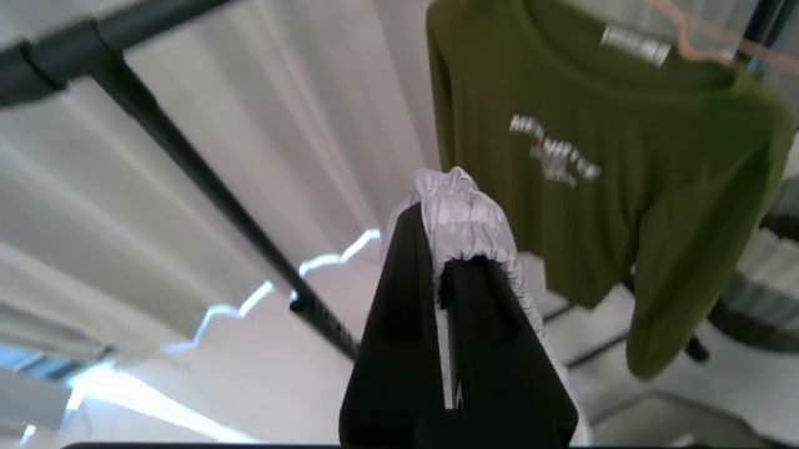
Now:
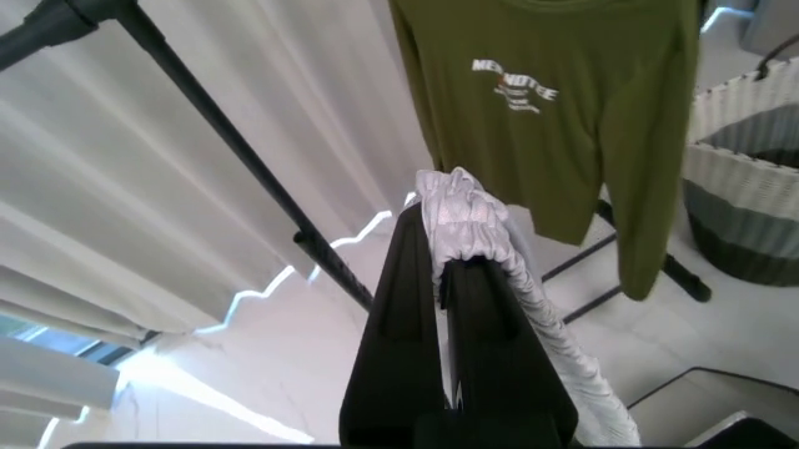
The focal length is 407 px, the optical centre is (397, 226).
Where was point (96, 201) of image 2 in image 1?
[56, 212]
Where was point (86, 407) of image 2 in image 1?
[31, 426]
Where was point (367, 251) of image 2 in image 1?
[355, 277]
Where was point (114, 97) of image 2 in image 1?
[83, 103]
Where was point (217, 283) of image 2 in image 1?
[190, 299]
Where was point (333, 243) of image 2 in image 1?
[315, 264]
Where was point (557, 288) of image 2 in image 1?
[550, 332]
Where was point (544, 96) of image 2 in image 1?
[586, 172]
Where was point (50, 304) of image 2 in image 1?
out of view
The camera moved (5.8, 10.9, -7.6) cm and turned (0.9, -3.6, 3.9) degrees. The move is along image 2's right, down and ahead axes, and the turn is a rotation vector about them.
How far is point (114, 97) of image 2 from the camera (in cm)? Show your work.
In image 1: (83, 103)
Lens distortion: small
Corrected for the turn = (83, 103) rotated by (-0.9, 3.6, -3.9) degrees = (116, 135)
Disparity in y = 135 - 97 = 38 px
Pixels from centre = 135 - 226 = -91 px
Depth = (focal length * move down - pixels from centre * move ahead) / disparity = (407 * 10.9 - (-91) * (-7.6)) / 38 = (4436.3 - 691.6) / 38 = 3744.7 / 38 = 98.5 cm
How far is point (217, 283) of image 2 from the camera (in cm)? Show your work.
In image 1: (190, 299)
Lens distortion: small
Corrected for the turn = (190, 299) rotated by (-0.9, 3.6, -3.9) degrees = (226, 316)
Disparity in y = 316 - 283 = 33 px
Pixels from centre = 316 - 226 = 90 px
Depth = (focal length * move down - pixels from centre * move ahead) / disparity = (407 * 10.9 - 90 * (-7.6)) / 33 = (4436.3 - (-684)) / 33 = 5120.3 / 33 = 155.2 cm
